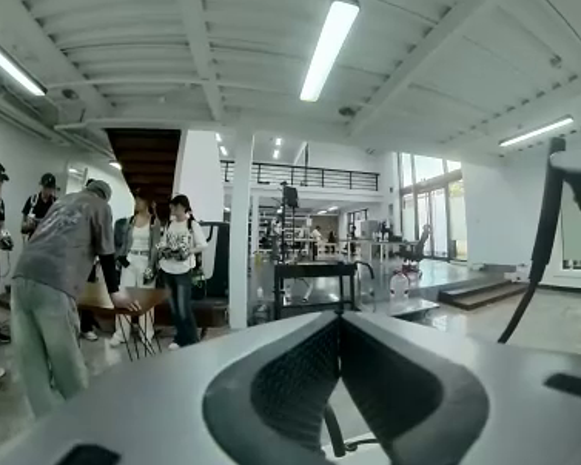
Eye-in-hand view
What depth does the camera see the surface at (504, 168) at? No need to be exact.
Somewhere near 361 cm.
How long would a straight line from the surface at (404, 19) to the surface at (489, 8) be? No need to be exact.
Best guess: 66 cm.
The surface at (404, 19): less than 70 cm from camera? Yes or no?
no
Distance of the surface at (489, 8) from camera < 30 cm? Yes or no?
no
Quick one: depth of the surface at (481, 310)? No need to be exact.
The surface at (481, 310) sits about 280 cm away.
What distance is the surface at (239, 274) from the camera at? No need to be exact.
The camera is 301 cm from the surface at (239, 274).
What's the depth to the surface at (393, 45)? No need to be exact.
Looks like 150 cm.
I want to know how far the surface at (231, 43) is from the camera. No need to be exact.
173 cm.
